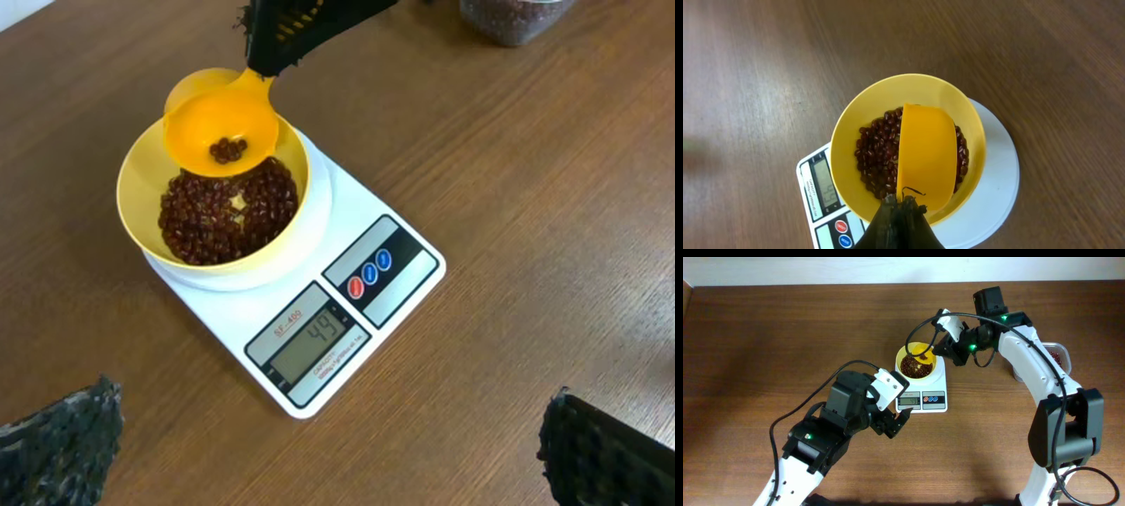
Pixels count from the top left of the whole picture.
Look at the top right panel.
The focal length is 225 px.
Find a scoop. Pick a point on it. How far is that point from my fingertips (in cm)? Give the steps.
Where the fingertips would meet: at (901, 206), depth ≈ 9.5 cm
Scoop: at (926, 150), depth ≈ 11.0 cm
Forward = object depth - fingertip depth = 11.0 - 9.5 = 1.5 cm
Right of the fingertips ≈ 1.2 cm
Down from the fingertips ≈ -2.2 cm
Total distance = sqrt(forward^2 + right^2 + down^2) = sqrt(1.5^2 + 1.2^2 + (-2.2)^2) = 2.9 cm
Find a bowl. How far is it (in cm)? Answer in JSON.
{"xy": [845, 135], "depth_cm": 19.4}
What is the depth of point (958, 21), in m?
0.293
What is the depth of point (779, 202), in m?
0.271
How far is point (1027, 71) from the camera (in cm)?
24.9
